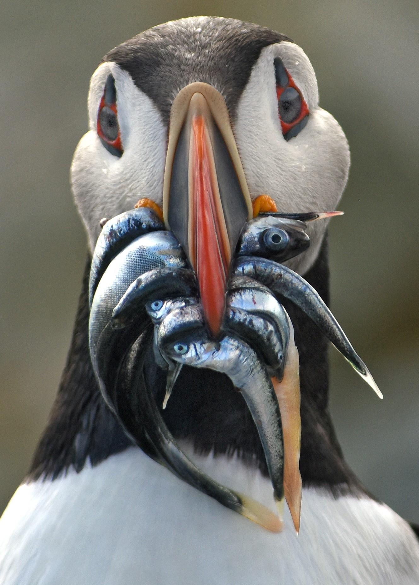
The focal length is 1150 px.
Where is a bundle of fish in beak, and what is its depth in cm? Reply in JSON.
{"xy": [208, 334], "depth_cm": 20.5}
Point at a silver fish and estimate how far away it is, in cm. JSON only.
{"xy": [131, 350], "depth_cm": 22.4}
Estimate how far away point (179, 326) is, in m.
0.204
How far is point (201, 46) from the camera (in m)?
0.254
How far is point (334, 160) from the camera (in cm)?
27.6
